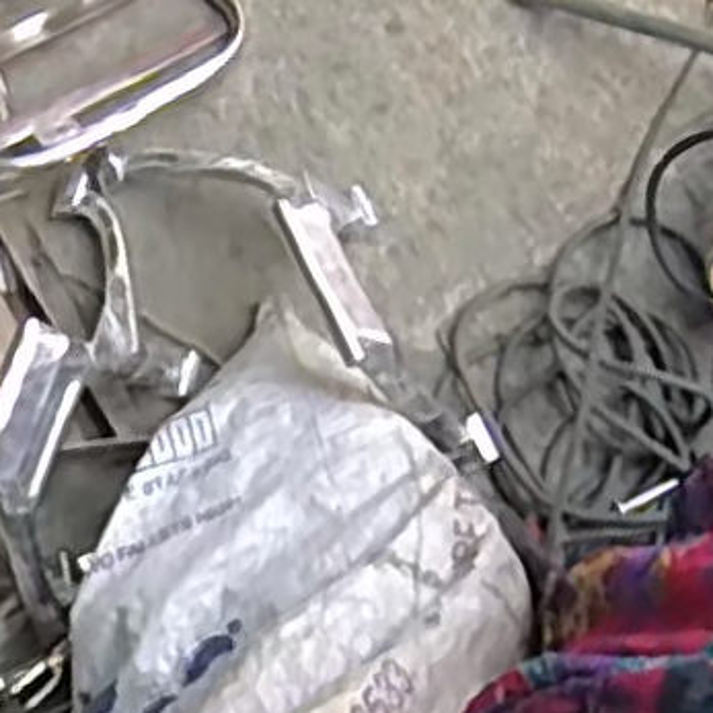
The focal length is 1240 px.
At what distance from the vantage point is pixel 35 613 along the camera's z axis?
95.1cm

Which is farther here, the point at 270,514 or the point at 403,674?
the point at 270,514

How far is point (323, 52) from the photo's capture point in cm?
115.7

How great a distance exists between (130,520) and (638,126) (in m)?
0.59

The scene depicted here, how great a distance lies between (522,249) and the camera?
3.561ft

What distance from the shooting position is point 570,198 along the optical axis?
3.606 feet

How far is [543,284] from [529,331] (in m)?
0.05

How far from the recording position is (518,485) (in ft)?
3.36

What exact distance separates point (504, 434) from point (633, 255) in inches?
7.75

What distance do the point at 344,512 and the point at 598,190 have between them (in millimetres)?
431

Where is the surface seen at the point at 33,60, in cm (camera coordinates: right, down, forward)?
(-30.4, -27.9, 115.8)

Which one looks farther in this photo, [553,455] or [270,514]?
[553,455]

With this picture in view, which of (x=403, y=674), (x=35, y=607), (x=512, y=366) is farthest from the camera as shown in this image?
(x=512, y=366)

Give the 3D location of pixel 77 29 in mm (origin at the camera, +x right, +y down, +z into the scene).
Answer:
(-272, -317, 1186)

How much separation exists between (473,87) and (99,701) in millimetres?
624

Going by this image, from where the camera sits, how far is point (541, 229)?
3.580 ft

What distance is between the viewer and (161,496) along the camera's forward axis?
0.88 meters

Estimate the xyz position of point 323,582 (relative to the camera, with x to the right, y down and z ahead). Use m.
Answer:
(-0.019, 0.137, 0.795)

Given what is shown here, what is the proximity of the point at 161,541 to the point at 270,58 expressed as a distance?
0.50 metres

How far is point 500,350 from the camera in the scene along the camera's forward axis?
1.06 meters

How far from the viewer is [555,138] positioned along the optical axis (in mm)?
1124

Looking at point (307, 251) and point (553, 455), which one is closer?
point (307, 251)

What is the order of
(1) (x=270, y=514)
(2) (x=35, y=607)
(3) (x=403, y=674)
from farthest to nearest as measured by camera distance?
(2) (x=35, y=607), (1) (x=270, y=514), (3) (x=403, y=674)
